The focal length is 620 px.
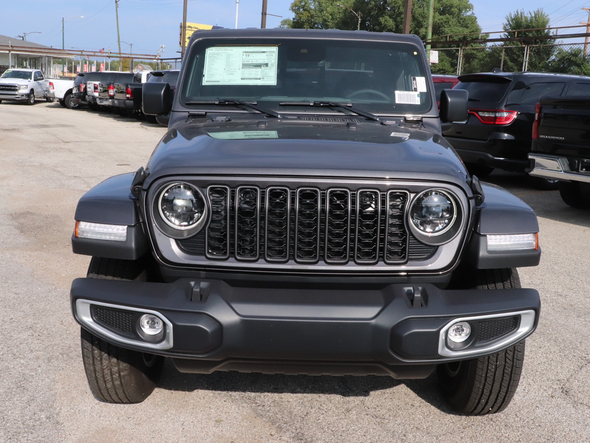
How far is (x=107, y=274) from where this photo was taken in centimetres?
276

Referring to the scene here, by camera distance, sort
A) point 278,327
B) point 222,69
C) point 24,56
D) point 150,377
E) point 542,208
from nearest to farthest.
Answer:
point 278,327
point 150,377
point 222,69
point 542,208
point 24,56

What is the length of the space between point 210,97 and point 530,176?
815 cm

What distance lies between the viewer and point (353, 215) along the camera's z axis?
8.18 ft

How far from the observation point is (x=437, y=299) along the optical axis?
8.02ft

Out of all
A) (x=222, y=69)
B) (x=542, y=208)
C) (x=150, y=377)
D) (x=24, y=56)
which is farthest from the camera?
(x=24, y=56)

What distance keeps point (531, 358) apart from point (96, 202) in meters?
2.70

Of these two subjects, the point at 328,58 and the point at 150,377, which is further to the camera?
the point at 328,58

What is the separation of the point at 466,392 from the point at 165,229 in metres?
1.62

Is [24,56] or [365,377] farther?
[24,56]

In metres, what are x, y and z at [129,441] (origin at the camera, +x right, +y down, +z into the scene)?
(-0.74, 0.99, 2.81)

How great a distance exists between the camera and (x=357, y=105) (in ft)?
12.0

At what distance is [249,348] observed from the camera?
242cm

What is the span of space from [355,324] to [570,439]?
135 cm

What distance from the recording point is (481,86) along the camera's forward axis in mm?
9594

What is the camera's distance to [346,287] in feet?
8.45

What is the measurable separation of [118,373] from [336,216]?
1300 mm

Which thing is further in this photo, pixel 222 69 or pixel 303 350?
pixel 222 69

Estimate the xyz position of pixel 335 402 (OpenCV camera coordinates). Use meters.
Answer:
(0.21, 0.93, 3.21)

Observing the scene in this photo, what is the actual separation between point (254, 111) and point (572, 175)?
17.0 ft

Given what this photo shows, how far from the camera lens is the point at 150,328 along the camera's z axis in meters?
2.51

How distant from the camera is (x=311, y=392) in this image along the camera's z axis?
331cm

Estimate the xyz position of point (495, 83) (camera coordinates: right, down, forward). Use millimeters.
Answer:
(3049, -2094, 9492)
